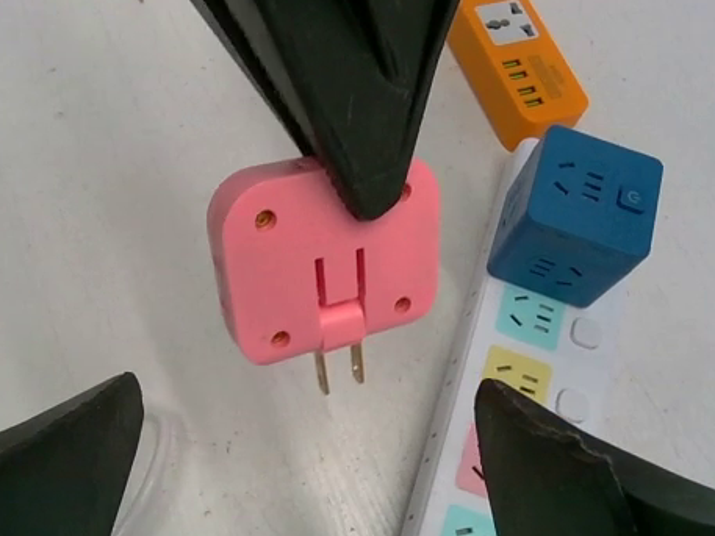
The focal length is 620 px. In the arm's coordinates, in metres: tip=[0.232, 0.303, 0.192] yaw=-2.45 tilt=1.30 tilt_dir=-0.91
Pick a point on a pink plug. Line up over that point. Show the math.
Pink plug: pixel (312, 277)
Where the gripper would land: (276, 493)
Offset right in the picture ≈ 0.001 m
Offset up in the picture ≈ 0.034 m
Picture right, in the arm's axes = (cos(yaw), sin(yaw)) = (cos(-2.45), sin(-2.45)) = (-0.770, -0.638)
Picture up, in the arm's axes = (-sin(yaw), cos(yaw)) = (0.638, -0.770)
Move = offset right · picture right + offset up · picture up = 0.001 · (-0.770, -0.638) + 0.034 · (0.638, -0.770) = (0.021, -0.027) m
New position = tip + move = (0.232, 0.303) + (0.021, -0.027) = (0.253, 0.276) m
Length of the move = √(0.021² + (-0.027)²) = 0.034 m
Lined up to begin with (within 0.02 m)? 0.034 ≥ 0.02, so no
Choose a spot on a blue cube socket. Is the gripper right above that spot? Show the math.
Blue cube socket: pixel (576, 222)
Where the gripper would land: (276, 493)
Offset right in the picture ≈ 0.127 m
Offset up in the picture ≈ 0.109 m
Picture right, in the arm's axes = (cos(yaw), sin(yaw)) = (cos(-2.45), sin(-2.45)) = (-0.770, -0.638)
Picture up, in the arm's axes = (-sin(yaw), cos(yaw)) = (0.638, -0.770)
Move = offset right · picture right + offset up · picture up = 0.127 · (-0.770, -0.638) + 0.109 · (0.638, -0.770) = (-0.028, -0.165) m
New position = tip + move = (0.232, 0.303) + (-0.028, -0.165) = (0.204, 0.138) m
Length of the move = √((-0.028)² + (-0.165)²) = 0.167 m
Lined up (within 0.02 m)? 0.167 ≥ 0.02, so no
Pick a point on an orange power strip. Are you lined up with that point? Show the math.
Orange power strip: pixel (528, 89)
Where the gripper would land: (276, 493)
Offset right in the picture ≈ 0.143 m
Offset up in the picture ≈ 0.242 m
Picture right, in the arm's axes = (cos(yaw), sin(yaw)) = (cos(-2.45), sin(-2.45)) = (-0.770, -0.638)
Picture up, in the arm's axes = (-sin(yaw), cos(yaw)) = (0.638, -0.770)
Move = offset right · picture right + offset up · picture up = 0.143 · (-0.770, -0.638) + 0.242 · (0.638, -0.770) = (0.044, -0.278) m
New position = tip + move = (0.232, 0.303) + (0.044, -0.278) = (0.276, 0.025) m
Length of the move = √(0.044² + (-0.278)²) = 0.281 m
Lined up (within 0.02 m)? 0.281 ≥ 0.02, so no
